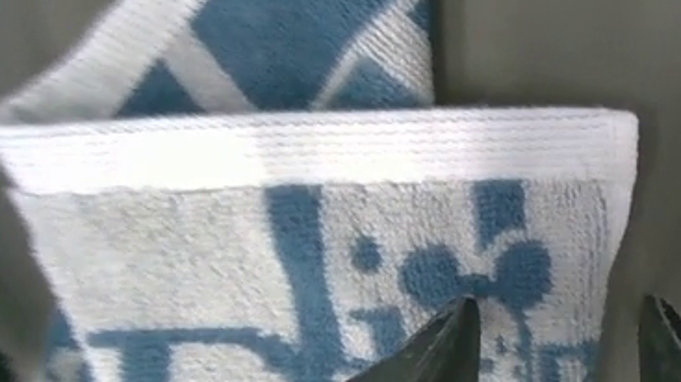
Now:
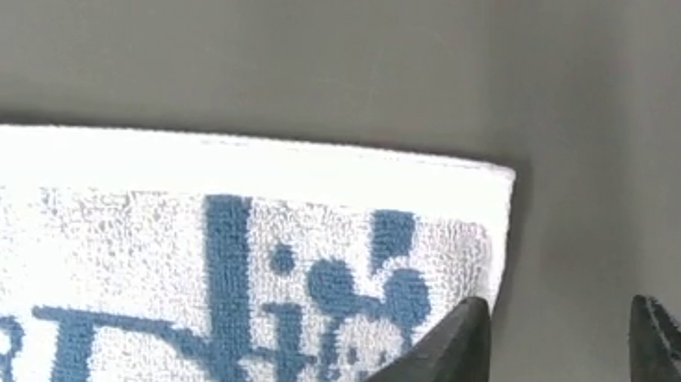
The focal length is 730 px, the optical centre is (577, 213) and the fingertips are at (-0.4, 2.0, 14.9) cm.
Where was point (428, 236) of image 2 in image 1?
[543, 204]
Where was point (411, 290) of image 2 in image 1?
[527, 265]
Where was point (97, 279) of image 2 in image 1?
[163, 293]
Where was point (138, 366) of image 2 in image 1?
out of view
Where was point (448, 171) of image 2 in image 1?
[559, 125]
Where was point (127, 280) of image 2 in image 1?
[198, 291]
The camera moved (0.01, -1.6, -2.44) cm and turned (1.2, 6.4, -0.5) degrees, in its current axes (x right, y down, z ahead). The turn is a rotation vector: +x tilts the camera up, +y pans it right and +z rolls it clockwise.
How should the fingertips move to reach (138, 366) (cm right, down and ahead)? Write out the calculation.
Match in image 1: out of view, so can't triangulate
Estimated depth ~ 17.5 cm
Right of the camera ~ -10.7 cm
Down from the camera ~ 3.7 cm
Offset = (right, down, depth) - fingertips = (-10.7, 3.7, 17.5) - (-0.4, 2.0, 14.9) = (-10.3, 1.7, 2.6) cm
Would closing now pinch that exact spot? no
